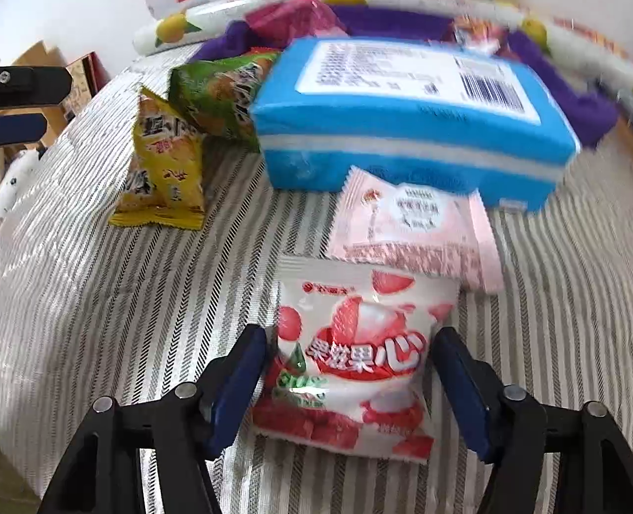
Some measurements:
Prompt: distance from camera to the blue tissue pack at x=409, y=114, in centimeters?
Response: around 12cm

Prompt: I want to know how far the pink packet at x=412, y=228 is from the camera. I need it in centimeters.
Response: around 13cm

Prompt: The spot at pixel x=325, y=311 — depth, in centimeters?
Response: around 11cm

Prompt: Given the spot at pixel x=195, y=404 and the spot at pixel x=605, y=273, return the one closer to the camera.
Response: the spot at pixel x=195, y=404

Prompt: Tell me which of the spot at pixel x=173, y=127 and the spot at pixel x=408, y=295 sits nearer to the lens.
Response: the spot at pixel x=408, y=295

